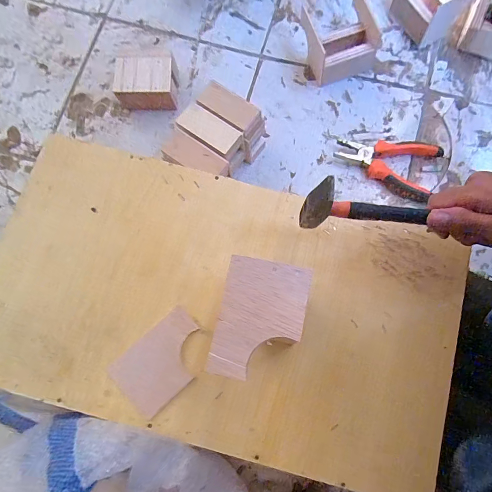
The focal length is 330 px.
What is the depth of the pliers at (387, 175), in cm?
53.7
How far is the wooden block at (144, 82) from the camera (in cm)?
54.7
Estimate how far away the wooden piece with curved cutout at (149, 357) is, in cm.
35.2
